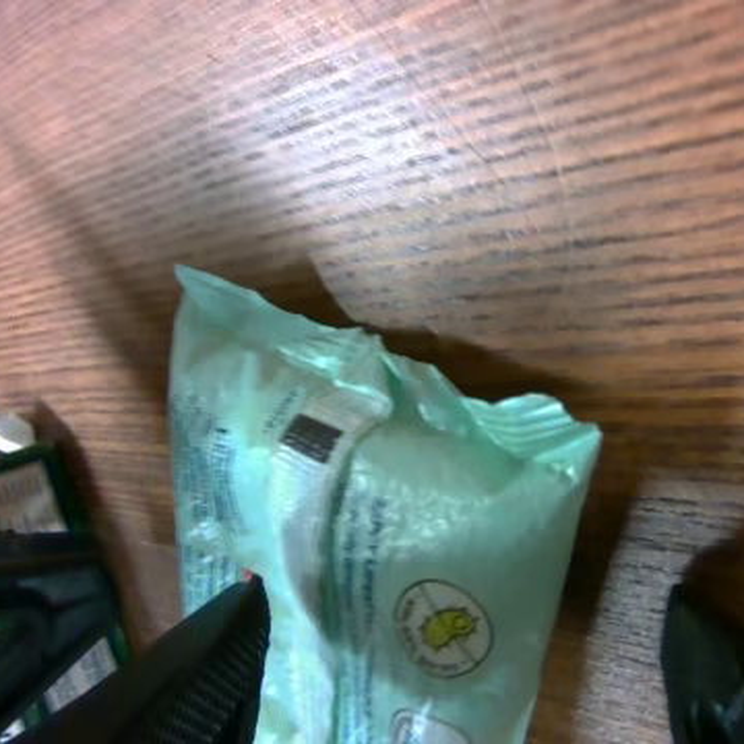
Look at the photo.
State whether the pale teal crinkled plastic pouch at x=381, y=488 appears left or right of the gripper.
left

